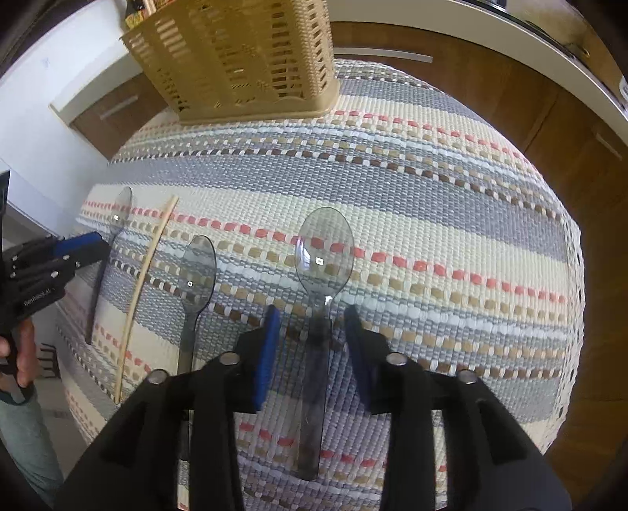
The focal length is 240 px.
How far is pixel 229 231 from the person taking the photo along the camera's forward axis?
165 millimetres

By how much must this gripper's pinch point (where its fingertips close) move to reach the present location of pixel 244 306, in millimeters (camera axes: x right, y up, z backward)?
(-45, 5, -17)

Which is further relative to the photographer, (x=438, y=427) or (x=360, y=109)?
(x=360, y=109)

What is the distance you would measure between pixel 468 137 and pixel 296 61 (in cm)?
15.5

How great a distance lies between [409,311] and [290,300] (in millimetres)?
70

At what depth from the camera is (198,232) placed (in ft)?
0.557

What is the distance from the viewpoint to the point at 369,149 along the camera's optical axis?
0.169 m

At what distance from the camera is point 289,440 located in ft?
0.373

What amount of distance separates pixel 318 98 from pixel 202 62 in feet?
0.360

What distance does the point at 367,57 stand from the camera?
0.737 feet

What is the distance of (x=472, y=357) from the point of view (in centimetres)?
11.3

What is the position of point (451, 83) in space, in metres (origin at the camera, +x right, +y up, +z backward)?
(0.195, 0.242, -0.234)

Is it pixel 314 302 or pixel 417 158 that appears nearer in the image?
pixel 314 302

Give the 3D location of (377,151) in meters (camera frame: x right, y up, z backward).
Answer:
(0.049, 0.079, -0.167)

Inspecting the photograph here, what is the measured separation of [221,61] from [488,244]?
24.6 cm

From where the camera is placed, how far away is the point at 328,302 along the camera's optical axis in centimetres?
13.9

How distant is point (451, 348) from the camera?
117mm

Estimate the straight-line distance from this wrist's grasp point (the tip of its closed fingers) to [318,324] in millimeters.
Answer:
7

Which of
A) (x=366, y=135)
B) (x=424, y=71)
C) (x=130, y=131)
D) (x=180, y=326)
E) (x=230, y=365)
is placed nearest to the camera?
(x=230, y=365)

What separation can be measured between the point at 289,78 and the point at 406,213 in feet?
0.457

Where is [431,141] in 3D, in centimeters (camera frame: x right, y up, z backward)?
(9.7, 9.3, -16.4)

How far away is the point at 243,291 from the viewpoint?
0.149m

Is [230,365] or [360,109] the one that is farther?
[360,109]

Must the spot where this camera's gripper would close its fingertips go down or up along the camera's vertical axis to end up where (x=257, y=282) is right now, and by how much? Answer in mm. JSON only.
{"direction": "up", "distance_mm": 20}

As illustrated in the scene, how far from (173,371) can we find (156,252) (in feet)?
0.319

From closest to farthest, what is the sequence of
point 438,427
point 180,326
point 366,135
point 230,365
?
1. point 230,365
2. point 438,427
3. point 180,326
4. point 366,135

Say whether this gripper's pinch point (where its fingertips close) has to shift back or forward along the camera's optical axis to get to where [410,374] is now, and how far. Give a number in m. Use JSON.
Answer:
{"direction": "back", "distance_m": 0.058}
